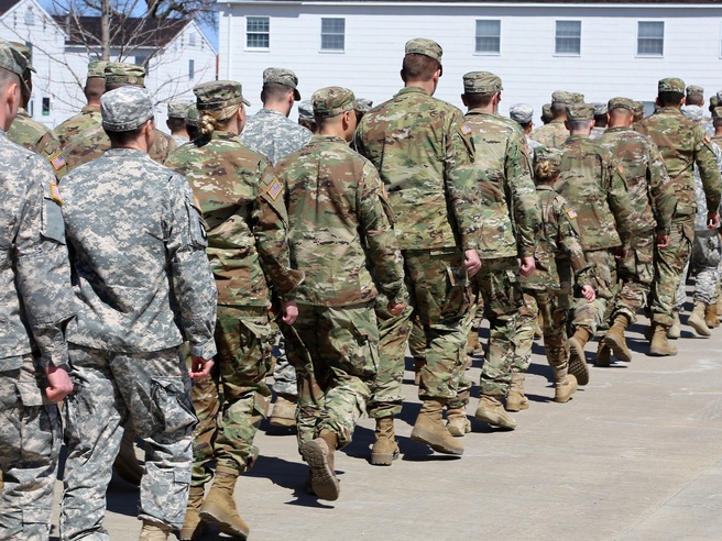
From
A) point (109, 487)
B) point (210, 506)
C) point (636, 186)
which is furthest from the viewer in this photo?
point (636, 186)

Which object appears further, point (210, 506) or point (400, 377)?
point (400, 377)

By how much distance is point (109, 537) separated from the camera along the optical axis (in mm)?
6563

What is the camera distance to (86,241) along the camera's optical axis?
5.84 m

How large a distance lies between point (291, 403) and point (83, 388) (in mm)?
4003

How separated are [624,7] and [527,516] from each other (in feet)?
118

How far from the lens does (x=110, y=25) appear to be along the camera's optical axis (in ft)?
76.2

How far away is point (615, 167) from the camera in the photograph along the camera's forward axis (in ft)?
40.2

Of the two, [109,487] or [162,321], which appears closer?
[162,321]

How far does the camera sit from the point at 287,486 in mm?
8047

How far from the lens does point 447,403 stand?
354 inches

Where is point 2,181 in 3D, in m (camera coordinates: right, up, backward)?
(-1.33, 0.33, -5.09)

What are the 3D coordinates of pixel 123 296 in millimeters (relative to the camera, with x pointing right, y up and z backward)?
(-1004, -109, -5819)

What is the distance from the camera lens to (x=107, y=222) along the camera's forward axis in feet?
19.1

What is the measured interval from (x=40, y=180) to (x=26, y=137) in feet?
12.9

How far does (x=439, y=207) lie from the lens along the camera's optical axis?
8.72 m

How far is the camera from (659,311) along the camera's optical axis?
13310mm

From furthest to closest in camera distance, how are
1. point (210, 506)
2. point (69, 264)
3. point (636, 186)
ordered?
1. point (636, 186)
2. point (210, 506)
3. point (69, 264)

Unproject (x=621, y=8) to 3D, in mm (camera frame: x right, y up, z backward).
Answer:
(7944, 8010, -41321)

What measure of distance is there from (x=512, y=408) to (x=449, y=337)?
5.92 feet

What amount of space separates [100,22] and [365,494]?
1759 cm

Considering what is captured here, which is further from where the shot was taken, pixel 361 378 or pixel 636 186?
pixel 636 186

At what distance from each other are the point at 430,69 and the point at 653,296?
17.7 ft
